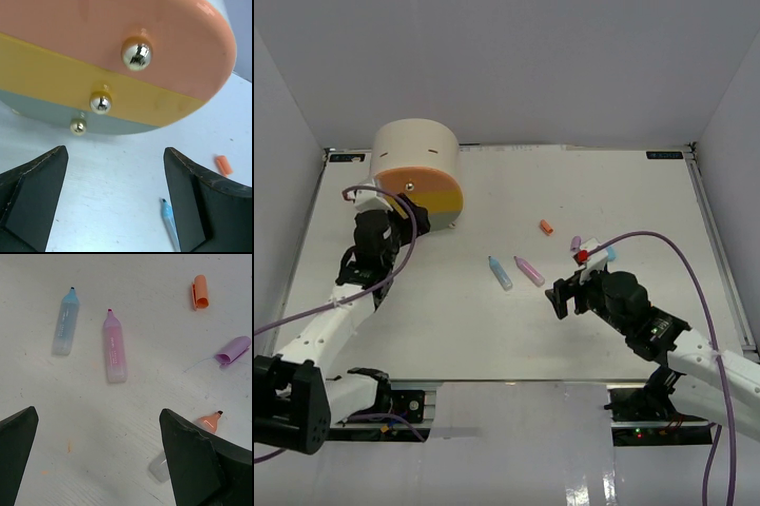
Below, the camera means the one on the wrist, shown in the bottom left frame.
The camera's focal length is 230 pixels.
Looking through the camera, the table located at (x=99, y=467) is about 10.1 in away.
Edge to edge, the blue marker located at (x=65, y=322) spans 1.0 in.
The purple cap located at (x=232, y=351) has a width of 0.8 in.
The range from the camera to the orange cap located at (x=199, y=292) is 11.8 in.
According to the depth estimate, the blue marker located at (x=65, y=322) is 12.0 in from the camera.
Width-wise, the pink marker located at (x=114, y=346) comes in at 1.0 in.
